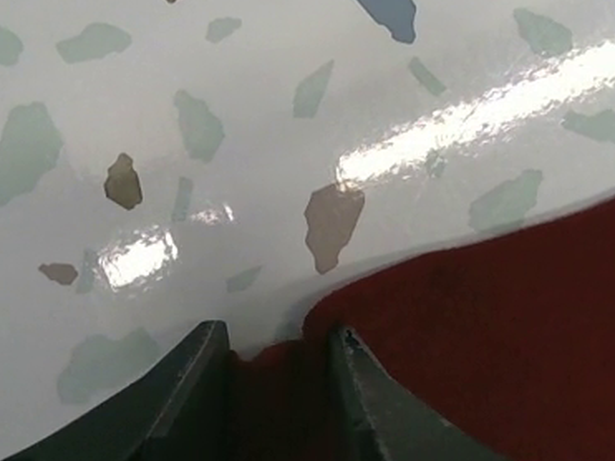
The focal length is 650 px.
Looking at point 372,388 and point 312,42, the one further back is point 312,42.
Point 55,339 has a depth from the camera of 15.1 centimetres.
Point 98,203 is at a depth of 14.9 centimetres.
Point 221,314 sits 15.2 centimetres from the camera.
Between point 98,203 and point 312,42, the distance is 6.2 centimetres.
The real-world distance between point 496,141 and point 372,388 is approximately 7.6 centimetres.
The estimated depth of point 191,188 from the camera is 15.0 centimetres.
